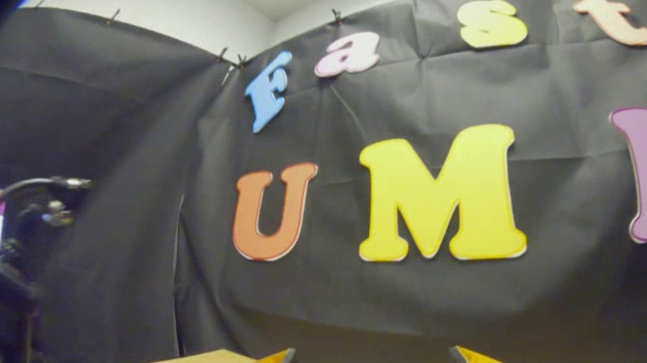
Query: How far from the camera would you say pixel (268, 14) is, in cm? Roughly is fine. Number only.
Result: 247
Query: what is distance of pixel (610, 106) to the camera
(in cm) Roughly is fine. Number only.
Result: 40
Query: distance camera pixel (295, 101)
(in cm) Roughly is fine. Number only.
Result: 106
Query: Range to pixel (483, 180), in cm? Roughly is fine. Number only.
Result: 55
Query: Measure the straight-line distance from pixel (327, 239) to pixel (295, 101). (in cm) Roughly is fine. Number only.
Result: 60
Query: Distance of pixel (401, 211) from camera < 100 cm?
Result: Yes.
